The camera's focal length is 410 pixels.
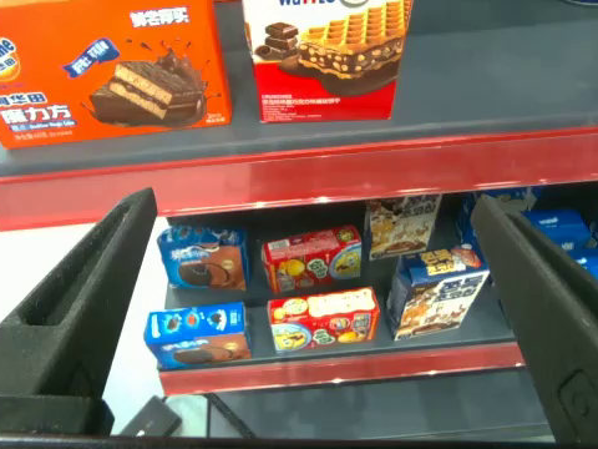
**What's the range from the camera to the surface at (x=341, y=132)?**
approx. 26.6cm

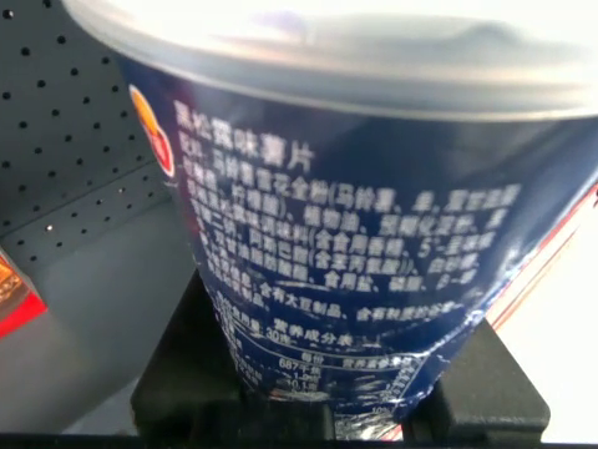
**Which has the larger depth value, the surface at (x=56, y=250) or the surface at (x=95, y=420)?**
the surface at (x=56, y=250)

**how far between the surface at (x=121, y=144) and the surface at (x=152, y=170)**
approx. 4.6cm

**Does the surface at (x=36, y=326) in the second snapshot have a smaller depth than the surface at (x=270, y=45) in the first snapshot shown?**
no

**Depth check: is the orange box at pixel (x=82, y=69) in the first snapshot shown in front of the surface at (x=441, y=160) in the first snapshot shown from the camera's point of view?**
yes

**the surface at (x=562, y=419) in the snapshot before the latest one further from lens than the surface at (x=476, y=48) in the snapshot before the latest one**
no

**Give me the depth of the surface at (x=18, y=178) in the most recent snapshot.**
approx. 28.7cm

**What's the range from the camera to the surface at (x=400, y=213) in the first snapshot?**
approx. 51.1cm

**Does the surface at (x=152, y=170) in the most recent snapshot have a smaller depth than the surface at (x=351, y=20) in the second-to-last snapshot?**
no

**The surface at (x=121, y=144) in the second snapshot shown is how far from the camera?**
approx. 33.7cm

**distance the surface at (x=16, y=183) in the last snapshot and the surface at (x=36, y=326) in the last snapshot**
approx. 11.4cm

